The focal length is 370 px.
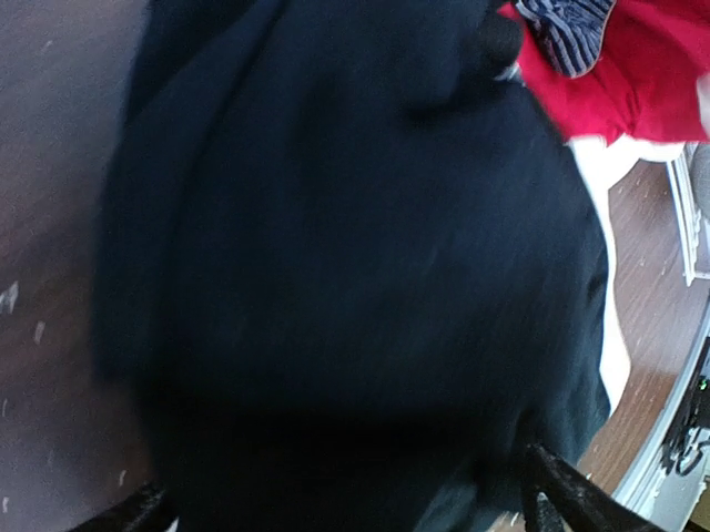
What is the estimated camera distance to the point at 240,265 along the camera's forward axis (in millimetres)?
97

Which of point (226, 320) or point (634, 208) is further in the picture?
point (634, 208)

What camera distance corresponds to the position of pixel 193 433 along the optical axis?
0.309 ft

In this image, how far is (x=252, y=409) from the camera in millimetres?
103

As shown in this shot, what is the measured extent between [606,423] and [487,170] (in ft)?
0.640

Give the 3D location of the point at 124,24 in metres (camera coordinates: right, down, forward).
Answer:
(-0.074, -0.077, 0.080)

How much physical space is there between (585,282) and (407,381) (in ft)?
0.396

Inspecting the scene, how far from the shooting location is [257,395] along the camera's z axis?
104mm

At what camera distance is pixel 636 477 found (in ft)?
0.820

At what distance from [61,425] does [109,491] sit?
0.97 inches

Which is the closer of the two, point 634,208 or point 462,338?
point 462,338

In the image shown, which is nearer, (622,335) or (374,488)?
(374,488)

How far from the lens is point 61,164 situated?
0.076 m

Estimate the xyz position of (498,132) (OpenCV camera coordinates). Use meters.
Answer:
(0.055, -0.060, 0.140)

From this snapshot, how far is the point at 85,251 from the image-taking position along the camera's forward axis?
0.081 meters

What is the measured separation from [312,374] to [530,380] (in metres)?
0.104

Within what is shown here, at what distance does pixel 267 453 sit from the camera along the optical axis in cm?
10.4

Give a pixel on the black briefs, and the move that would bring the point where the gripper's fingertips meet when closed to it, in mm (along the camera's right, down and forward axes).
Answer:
(355, 254), offset (-4, -59, 22)
